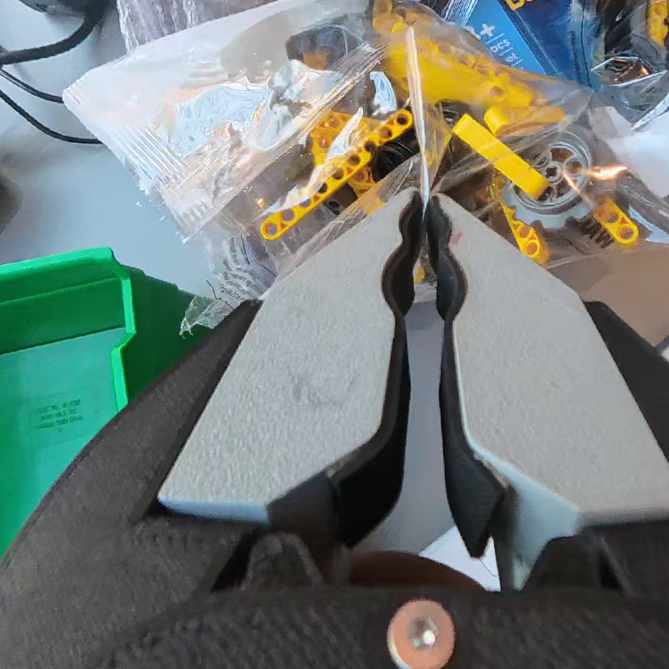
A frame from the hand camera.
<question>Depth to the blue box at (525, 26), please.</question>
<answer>The blue box at (525, 26) sits about 24.9 cm away.</answer>
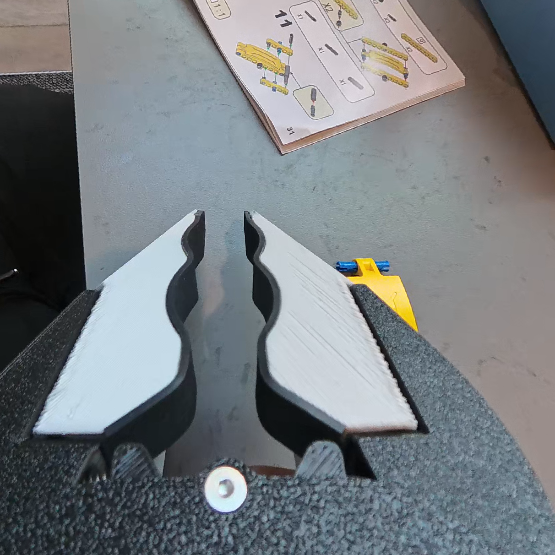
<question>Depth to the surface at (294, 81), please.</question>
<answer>The surface at (294, 81) sits about 19.5 cm away.</answer>
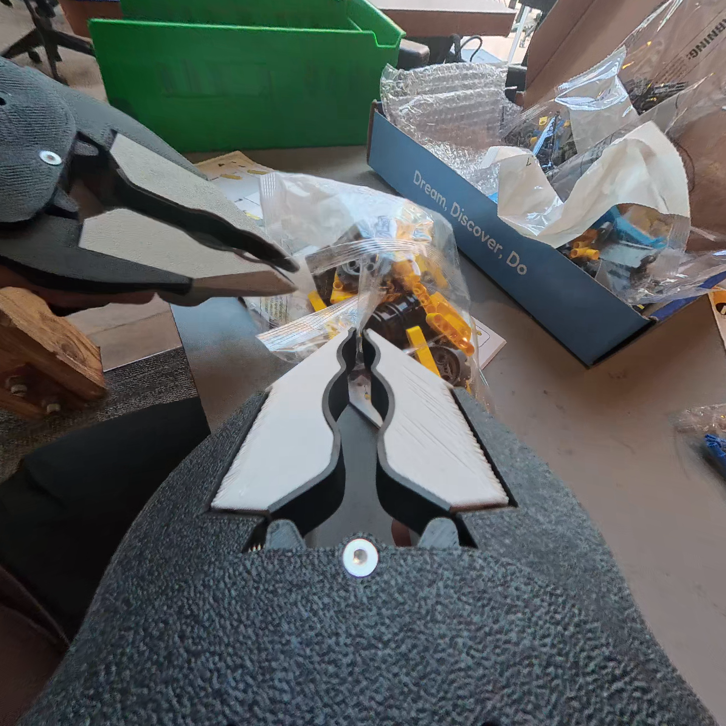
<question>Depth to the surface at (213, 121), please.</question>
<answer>The surface at (213, 121) sits about 32.6 cm away.</answer>
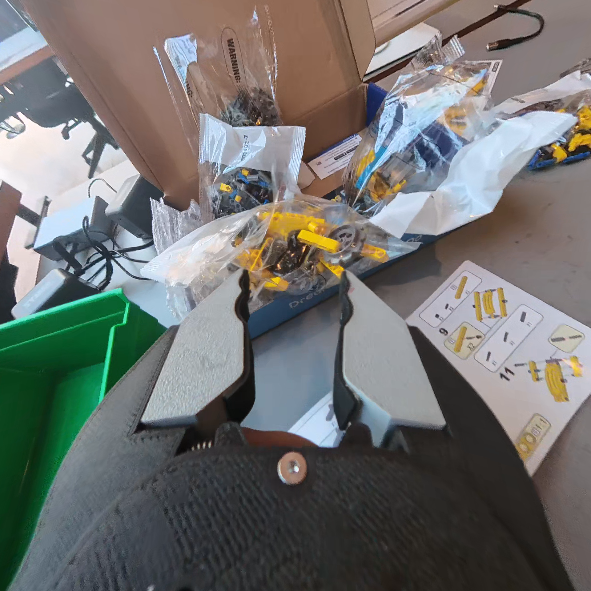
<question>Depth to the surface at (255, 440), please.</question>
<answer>The surface at (255, 440) sits about 19.5 cm away.</answer>
